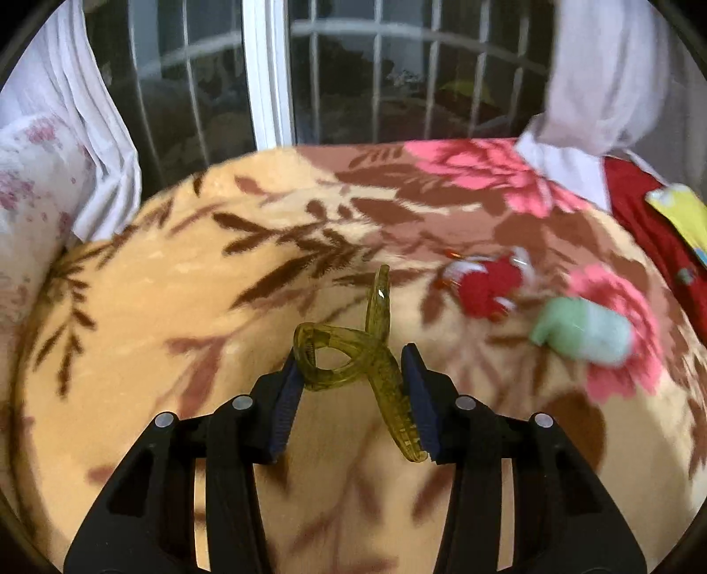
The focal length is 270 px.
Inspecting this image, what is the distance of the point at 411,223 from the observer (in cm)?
26.6

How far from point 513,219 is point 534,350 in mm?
180

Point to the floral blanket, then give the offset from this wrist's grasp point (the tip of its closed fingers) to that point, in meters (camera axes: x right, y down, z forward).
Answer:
[155,310], offset (-0.173, -0.015, 0.058)

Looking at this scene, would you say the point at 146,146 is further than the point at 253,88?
Yes

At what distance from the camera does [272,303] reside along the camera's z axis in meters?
0.199

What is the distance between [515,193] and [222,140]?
1.618 feet

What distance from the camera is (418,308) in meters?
0.201

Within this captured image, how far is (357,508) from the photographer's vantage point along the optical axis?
0.360 feet

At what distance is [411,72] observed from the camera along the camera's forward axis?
0.376 meters

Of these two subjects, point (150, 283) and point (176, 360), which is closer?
point (176, 360)

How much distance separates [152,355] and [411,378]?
188mm

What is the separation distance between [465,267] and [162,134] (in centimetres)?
54.2

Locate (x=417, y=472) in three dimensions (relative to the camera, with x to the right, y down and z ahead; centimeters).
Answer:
(3.5, 10.4, 12.4)

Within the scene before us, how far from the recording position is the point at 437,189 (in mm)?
306

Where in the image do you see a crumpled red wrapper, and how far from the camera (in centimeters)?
(486, 286), 17.8 centimeters

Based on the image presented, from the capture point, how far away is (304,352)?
11.0cm

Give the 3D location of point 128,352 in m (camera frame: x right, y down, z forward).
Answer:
(-0.185, 0.053, 0.159)

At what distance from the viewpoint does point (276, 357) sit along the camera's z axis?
168 mm

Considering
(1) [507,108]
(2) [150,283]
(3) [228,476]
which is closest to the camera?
(3) [228,476]
